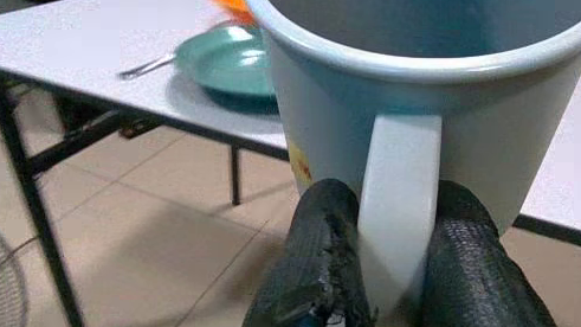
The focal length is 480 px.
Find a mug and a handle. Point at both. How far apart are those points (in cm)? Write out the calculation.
Mug: pixel (432, 13), depth ≈ 14.8 cm
Handle: pixel (400, 183), depth ≈ 7.5 cm
Gap in the image plane ≈ 5.2 cm
Depth gap = 14.8 - 7.5 = 7.3 cm
Total distance = sqrt(gap in the image plane^2 + depth gap^2) = sqrt(5.2^2 + 7.3^2) = 9.0 cm
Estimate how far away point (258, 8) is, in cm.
9.0
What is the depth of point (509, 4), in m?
0.132
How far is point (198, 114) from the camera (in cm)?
45.3
